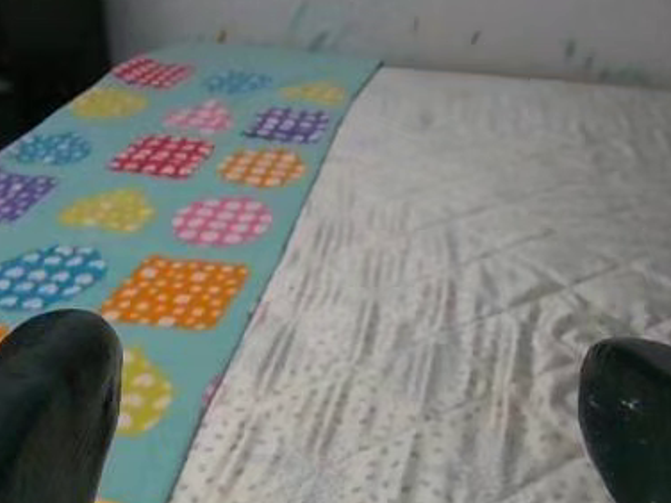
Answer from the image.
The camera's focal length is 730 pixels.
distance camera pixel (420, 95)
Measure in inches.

52.9 in

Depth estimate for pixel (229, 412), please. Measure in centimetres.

60.8 cm

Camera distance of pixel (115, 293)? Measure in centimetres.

76.6 cm

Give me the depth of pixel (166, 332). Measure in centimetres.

70.7 cm

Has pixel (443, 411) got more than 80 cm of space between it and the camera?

No

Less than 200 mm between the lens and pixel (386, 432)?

No

